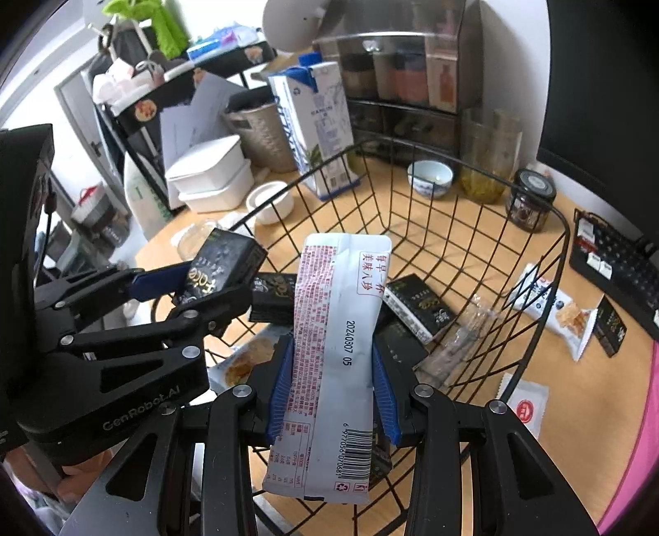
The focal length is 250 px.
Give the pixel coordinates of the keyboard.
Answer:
(618, 264)

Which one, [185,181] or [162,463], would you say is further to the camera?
[185,181]

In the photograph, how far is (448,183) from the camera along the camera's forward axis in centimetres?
30.3

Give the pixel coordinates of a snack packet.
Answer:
(556, 311)

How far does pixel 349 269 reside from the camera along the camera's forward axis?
5.40 inches

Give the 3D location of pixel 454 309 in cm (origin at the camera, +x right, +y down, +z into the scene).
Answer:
(12.7, 3.2, 23.5)

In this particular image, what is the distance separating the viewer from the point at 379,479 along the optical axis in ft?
0.401

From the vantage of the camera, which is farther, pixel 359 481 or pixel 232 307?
pixel 232 307

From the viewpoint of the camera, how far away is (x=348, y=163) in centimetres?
34.4

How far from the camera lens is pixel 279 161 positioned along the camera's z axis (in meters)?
0.429

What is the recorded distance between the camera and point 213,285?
138 mm

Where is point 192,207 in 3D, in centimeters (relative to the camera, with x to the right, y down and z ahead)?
(-26.1, -13.5, 42.8)

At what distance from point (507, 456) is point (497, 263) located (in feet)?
0.870

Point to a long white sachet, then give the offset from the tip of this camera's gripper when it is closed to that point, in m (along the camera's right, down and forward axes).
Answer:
(336, 351), offset (0.003, -0.002, -0.013)

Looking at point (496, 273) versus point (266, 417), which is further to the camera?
point (496, 273)

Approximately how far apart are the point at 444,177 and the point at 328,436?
34.3 centimetres

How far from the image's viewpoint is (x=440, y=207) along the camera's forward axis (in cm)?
32.1

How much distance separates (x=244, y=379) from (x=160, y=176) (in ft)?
1.589

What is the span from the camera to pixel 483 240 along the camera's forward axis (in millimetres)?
275

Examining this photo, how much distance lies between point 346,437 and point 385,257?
3.76 inches
